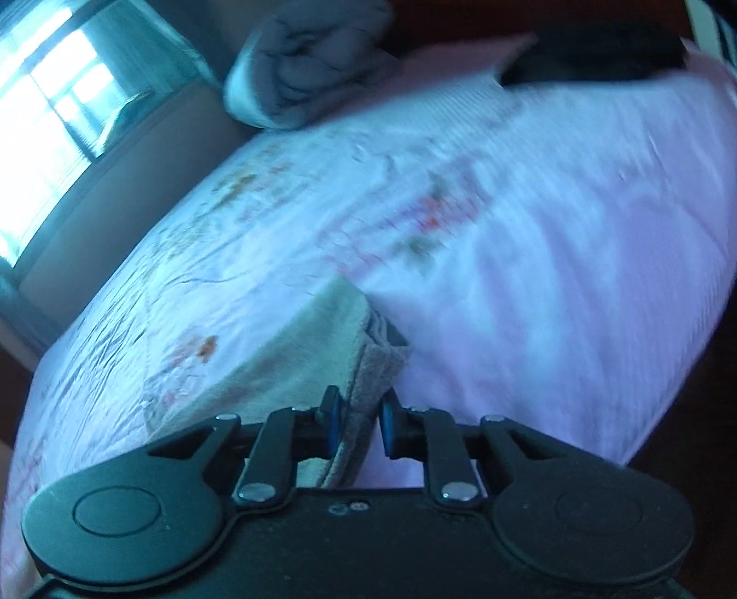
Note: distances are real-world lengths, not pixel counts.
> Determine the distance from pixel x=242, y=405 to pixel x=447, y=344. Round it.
The 3D distance between pixel x=242, y=405 and pixel x=447, y=344 comes to 15 cm.
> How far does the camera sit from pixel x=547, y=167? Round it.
The depth of pixel x=547, y=167 is 25 cm.
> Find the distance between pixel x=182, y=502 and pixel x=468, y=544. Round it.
Pixel x=468, y=544 lies at a distance from pixel x=182, y=502 of about 5 cm.
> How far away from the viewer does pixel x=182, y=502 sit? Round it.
The distance between the lens and pixel x=182, y=502 is 5 cm.
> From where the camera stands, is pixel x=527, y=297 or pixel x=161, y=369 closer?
Of pixel x=527, y=297 and pixel x=161, y=369, the shallower in depth is pixel x=527, y=297.
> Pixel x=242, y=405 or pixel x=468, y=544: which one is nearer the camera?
Of pixel x=468, y=544 and pixel x=242, y=405, the one nearer the lens is pixel x=468, y=544.
